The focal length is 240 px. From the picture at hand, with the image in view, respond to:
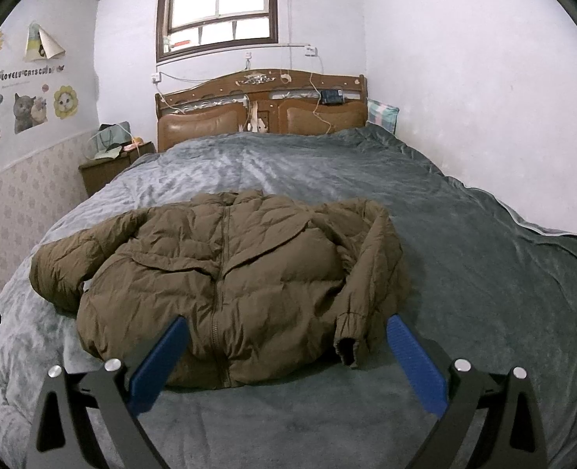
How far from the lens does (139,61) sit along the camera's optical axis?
158.3cm

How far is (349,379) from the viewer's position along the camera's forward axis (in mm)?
287

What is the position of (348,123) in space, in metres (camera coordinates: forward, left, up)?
(1.864, -0.515, 0.956)

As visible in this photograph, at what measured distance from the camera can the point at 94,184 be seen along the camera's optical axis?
5.608ft

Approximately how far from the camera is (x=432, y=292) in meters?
0.42

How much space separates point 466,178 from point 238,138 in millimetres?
1515

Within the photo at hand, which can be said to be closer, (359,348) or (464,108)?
(359,348)

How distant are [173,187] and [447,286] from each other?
1.13m

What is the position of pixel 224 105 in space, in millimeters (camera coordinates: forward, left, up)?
(1897, 571, 1164)

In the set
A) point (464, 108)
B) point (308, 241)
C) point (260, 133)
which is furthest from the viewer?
point (260, 133)

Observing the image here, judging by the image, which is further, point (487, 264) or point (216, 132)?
point (216, 132)

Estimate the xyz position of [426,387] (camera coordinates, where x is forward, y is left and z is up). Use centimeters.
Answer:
(6.6, -5.2, -5.7)

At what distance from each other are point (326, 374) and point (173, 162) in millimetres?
1549

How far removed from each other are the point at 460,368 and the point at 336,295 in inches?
10.61

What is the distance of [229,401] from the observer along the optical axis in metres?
0.27

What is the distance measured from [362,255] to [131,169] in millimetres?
1741

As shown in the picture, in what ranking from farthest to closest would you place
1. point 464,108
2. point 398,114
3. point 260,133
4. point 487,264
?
point 260,133
point 398,114
point 464,108
point 487,264

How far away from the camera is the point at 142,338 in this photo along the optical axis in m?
0.26

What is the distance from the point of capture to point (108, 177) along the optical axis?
169.9 centimetres

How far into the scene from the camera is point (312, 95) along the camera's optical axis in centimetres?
190.2

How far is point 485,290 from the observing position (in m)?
0.40

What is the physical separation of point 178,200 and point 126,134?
174.9 cm
